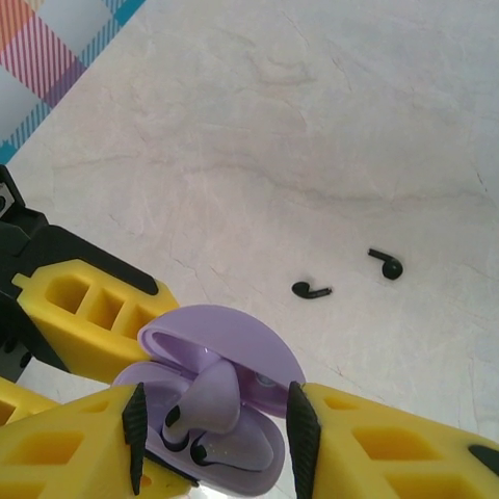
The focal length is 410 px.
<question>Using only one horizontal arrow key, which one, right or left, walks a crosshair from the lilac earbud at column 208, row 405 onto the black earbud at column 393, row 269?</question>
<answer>right</answer>
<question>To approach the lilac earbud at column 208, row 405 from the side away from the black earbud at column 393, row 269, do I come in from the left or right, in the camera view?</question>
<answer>left</answer>
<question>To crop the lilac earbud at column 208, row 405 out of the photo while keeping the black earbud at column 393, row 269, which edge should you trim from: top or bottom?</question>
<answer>bottom</answer>
